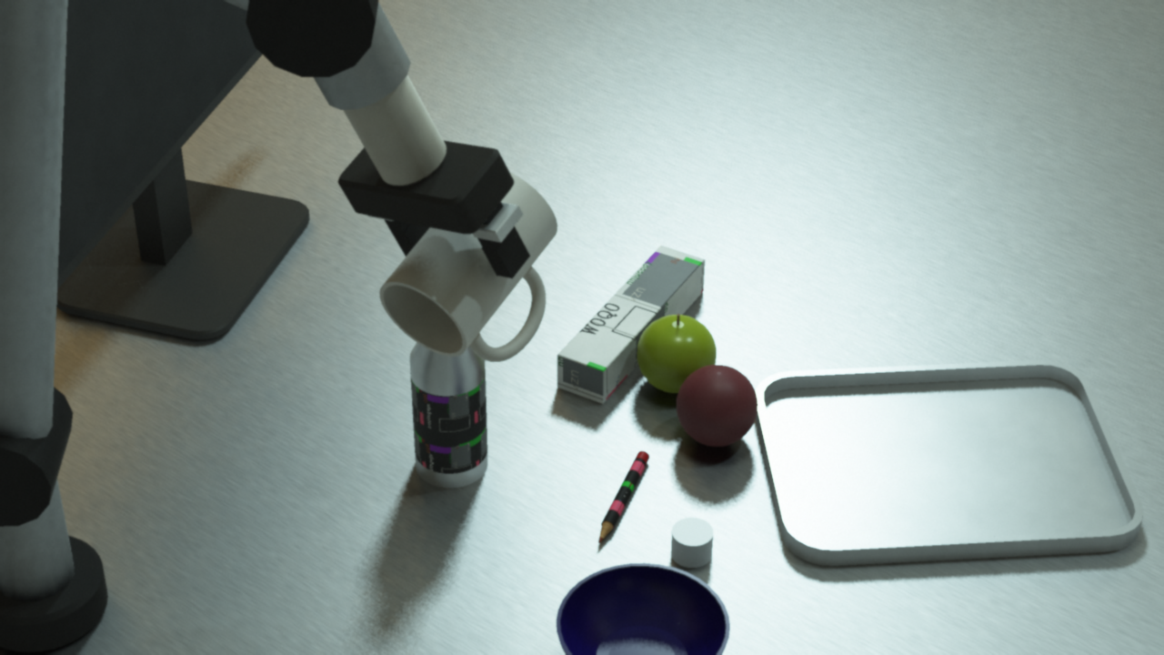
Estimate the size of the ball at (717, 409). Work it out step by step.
True span ≈ 6.5 cm
Edge pixels: (717, 365), (717, 446)
Span in the image = 446 - 365 = 81 px
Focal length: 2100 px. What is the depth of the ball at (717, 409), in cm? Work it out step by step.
Distance from the camera = focal length · true span / span in the image = 2100 · 6.5 / 81 = 168.5 cm
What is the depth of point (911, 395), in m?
1.773
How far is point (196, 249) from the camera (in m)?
1.925
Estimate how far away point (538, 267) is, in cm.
192.3
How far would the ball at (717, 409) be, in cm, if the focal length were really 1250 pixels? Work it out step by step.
Distance from the camera = focal length · true span / span in the image = 1250 · 6.5 / 81 = 100.3 cm
